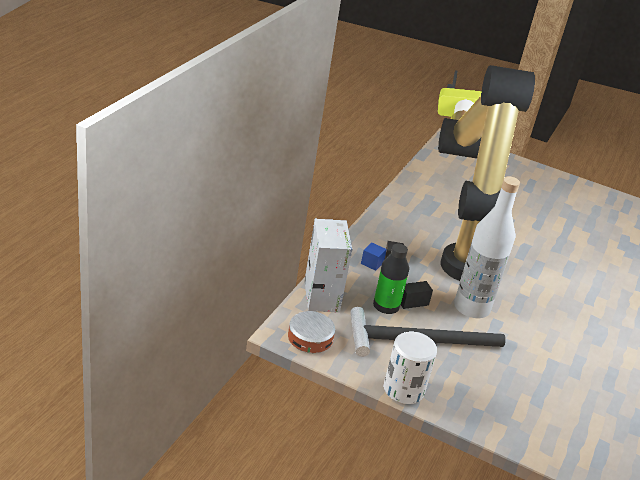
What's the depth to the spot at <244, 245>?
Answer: Approximately 2.37 m.
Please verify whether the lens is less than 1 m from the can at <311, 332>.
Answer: No.
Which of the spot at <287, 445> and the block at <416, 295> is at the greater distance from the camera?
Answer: The spot at <287, 445>.
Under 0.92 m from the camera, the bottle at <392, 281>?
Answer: No.
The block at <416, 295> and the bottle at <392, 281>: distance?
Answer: Approximately 0.08 m.
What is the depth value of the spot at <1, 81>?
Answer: Approximately 3.99 m.
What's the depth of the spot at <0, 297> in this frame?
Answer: Approximately 2.82 m.
